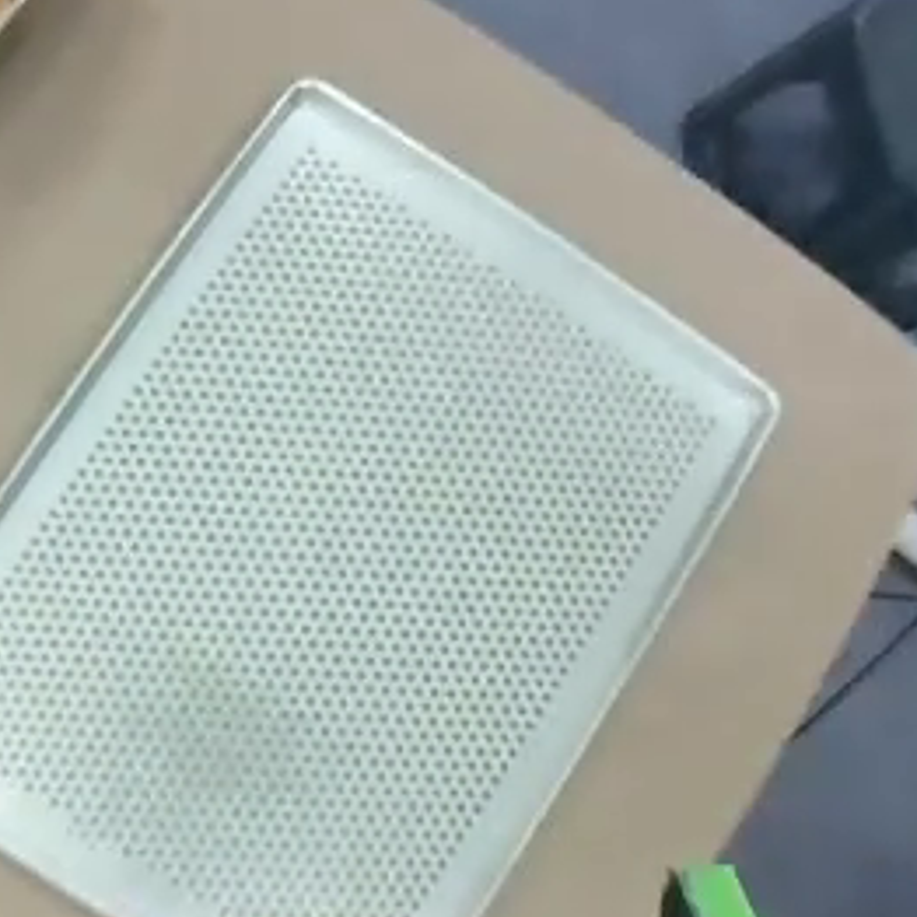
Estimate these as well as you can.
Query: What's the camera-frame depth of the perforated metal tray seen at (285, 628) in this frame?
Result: Roughly 611 millimeters.
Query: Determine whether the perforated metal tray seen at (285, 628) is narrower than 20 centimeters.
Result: no
